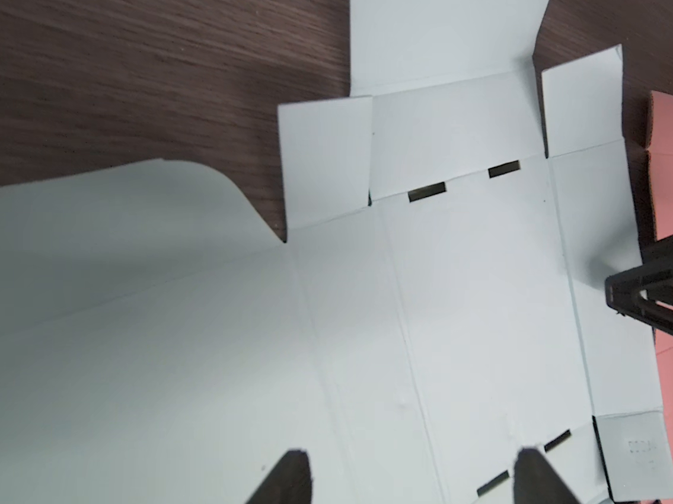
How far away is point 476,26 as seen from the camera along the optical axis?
0.551ft

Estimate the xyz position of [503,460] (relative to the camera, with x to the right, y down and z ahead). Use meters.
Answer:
(0.088, 0.102, 0.196)

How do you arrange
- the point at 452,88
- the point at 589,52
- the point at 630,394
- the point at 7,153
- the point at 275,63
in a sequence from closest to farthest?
the point at 7,153 < the point at 275,63 < the point at 452,88 < the point at 630,394 < the point at 589,52

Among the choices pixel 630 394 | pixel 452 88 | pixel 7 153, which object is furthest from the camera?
pixel 630 394

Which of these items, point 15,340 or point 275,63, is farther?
point 275,63

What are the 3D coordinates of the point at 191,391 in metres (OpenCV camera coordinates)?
(-0.048, 0.045, 0.150)

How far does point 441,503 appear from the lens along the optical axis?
0.615 ft

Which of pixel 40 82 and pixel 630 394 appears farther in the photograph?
pixel 630 394

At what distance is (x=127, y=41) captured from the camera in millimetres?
142

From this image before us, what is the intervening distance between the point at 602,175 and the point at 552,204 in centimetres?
3.3

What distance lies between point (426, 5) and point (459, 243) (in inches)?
3.79

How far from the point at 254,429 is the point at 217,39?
13.4 cm

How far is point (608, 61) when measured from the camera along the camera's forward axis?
0.586ft

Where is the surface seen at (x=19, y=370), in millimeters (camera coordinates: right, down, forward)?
(-89, 32, 134)

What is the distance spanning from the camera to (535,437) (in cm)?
20.2

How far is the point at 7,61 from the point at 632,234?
0.267 meters

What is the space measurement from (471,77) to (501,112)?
0.023m

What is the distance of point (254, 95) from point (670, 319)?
202 mm

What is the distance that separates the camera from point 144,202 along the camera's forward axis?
144 millimetres

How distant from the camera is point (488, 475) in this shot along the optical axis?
0.194m

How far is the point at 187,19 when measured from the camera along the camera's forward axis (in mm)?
147

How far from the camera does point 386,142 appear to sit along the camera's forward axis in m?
0.172
